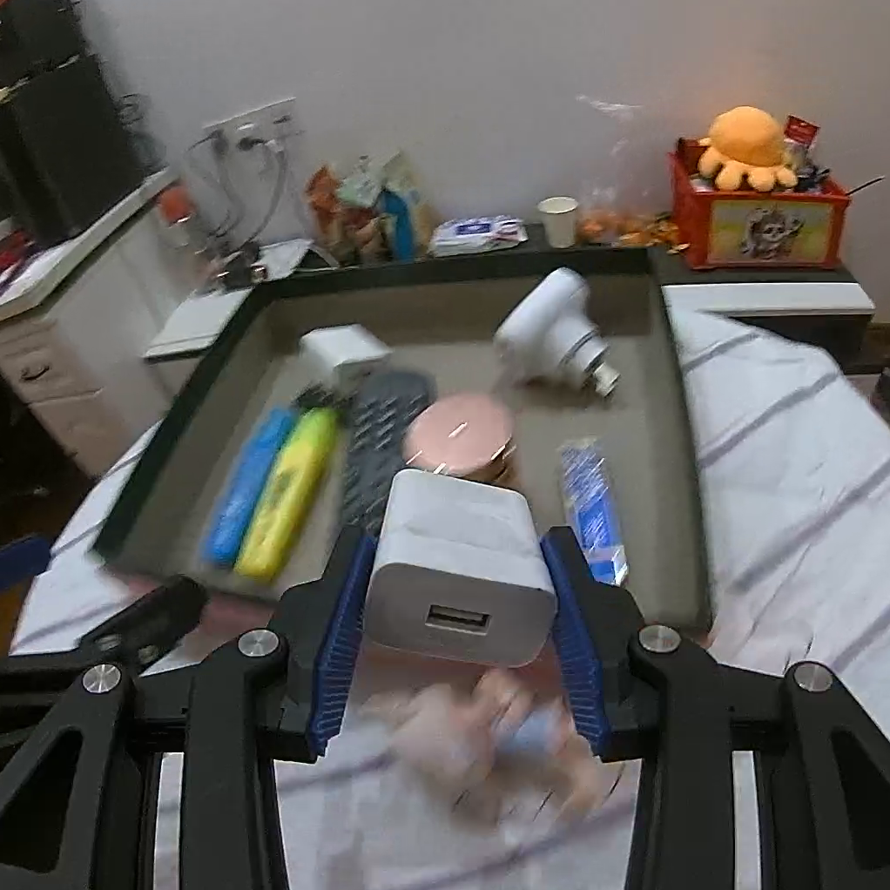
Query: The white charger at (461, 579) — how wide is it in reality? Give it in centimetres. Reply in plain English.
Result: The span of the white charger at (461, 579) from edge to edge is 3.5 cm.
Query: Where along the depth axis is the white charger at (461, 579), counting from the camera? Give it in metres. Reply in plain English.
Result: Relative to the camera, the white charger at (461, 579) sits at a depth of 0.101 m.
